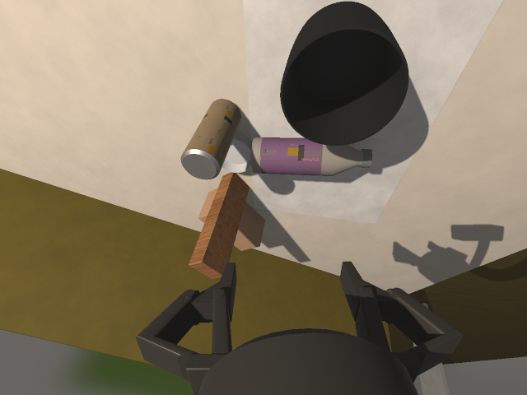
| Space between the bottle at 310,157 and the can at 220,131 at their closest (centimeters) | 3.1 centimeters |
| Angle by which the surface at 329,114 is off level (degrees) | 87 deg |
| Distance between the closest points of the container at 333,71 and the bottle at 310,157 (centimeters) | 5.1 centimeters |
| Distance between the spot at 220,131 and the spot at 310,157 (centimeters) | 14.2 centimeters |
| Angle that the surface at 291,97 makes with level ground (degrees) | 89 deg |
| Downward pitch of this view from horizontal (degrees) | 40 deg |
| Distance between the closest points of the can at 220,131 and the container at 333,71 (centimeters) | 9.8 centimeters |
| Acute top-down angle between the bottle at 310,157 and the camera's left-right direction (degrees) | 6 deg |
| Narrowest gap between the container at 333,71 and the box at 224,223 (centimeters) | 21.4 centimeters |
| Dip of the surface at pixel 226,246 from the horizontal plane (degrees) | 90 deg |
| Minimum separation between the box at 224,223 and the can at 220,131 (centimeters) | 10.3 centimeters |
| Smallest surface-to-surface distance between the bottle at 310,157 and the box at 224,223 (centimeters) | 6.9 centimeters |
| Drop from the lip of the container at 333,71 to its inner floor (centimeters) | 9.6 centimeters |
